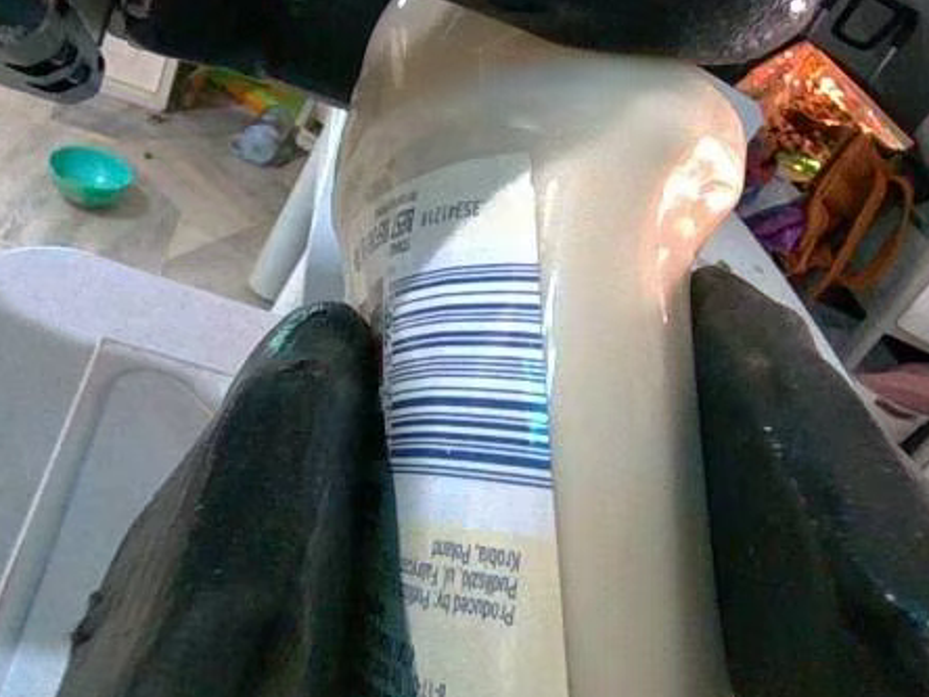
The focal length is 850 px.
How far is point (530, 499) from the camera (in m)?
0.067
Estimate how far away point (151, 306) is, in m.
0.185
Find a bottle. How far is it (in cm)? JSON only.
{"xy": [534, 189], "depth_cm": 7.5}
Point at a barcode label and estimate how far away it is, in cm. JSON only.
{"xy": [465, 344], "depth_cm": 7.3}
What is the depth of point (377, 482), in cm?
7.4
